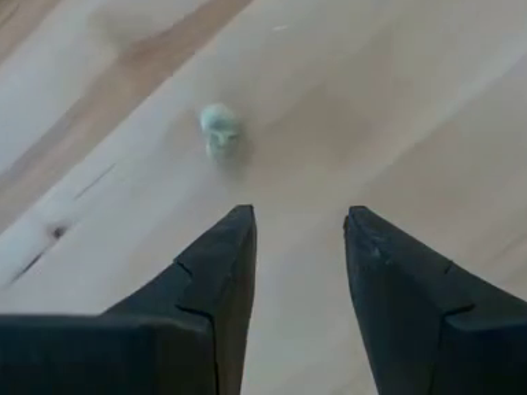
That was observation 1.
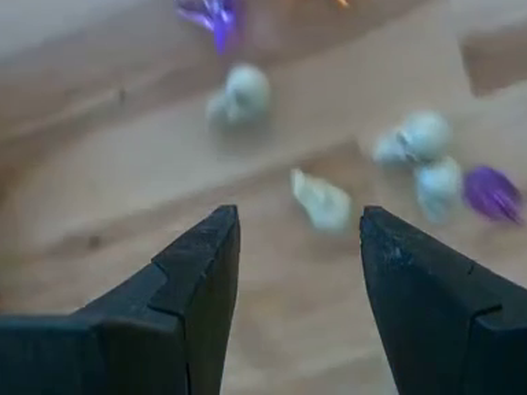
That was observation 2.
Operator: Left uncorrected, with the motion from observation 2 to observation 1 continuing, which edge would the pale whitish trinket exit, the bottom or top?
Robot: Top.
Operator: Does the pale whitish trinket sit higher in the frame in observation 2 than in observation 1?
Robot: No.
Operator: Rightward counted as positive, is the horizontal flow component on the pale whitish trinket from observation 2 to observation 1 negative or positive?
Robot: Negative.
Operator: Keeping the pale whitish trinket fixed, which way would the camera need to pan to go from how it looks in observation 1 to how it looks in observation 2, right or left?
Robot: Left.
